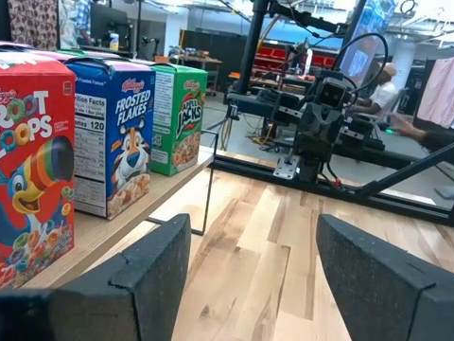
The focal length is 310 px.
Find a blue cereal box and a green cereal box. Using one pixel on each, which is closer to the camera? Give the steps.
Blue cereal box: pixel (115, 83), depth ≈ 22.2 cm
Green cereal box: pixel (181, 80), depth ≈ 33.3 cm
Depths: 22.2 < 33.3
Answer: blue cereal box
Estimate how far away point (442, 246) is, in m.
0.610
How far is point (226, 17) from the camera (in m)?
4.931
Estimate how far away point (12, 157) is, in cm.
14.8
